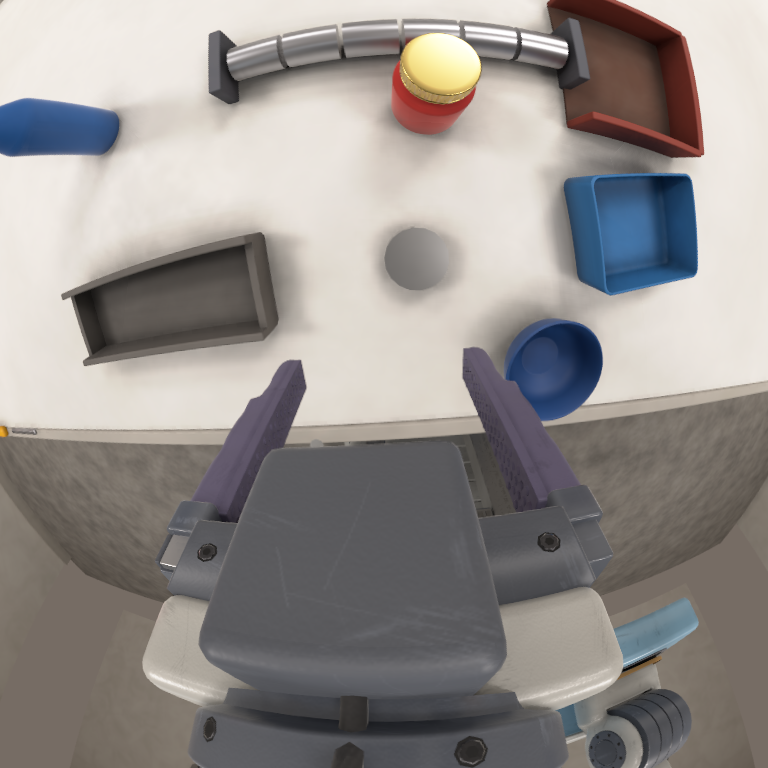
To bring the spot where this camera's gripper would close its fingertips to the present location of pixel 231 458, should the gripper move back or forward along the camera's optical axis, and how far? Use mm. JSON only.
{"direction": "back", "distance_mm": 71}

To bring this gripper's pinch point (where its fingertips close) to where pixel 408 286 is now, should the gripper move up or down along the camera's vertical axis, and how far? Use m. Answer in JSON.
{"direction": "up", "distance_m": 0.077}

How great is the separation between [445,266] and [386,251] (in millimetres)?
52

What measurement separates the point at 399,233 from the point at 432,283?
5.2 centimetres

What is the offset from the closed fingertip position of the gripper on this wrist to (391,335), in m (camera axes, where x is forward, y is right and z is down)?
(0.163, 0.008, -0.040)

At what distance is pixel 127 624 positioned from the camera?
3074 mm

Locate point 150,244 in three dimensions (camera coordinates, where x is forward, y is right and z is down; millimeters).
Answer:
(277, -251, -150)

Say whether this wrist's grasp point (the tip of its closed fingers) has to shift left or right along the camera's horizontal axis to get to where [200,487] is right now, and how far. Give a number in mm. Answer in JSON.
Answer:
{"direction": "left", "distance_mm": 54}

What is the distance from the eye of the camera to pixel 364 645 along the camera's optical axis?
0.078 ft

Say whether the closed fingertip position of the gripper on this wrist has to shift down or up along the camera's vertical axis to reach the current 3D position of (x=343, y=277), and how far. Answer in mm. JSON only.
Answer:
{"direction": "up", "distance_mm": 92}

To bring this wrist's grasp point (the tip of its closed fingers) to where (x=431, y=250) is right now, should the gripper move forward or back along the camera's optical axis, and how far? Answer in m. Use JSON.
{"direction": "forward", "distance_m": 0.099}

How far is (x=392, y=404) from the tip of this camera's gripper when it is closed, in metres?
0.205

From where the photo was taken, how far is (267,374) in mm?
353

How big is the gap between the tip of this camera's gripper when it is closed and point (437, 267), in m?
0.148

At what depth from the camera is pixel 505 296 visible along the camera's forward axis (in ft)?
1.017

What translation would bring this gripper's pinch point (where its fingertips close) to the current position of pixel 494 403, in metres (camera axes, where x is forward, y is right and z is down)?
(-0.052, 0.041, 0.015)

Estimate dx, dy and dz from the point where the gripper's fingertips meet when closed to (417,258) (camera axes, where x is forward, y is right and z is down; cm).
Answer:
(10.2, 2.9, -9.9)

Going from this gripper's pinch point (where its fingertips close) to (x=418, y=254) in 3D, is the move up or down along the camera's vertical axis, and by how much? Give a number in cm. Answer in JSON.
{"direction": "up", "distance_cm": 10.2}

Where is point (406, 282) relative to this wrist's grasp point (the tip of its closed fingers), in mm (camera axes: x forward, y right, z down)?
(113, 20, -80)

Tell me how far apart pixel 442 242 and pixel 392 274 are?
0.169 feet
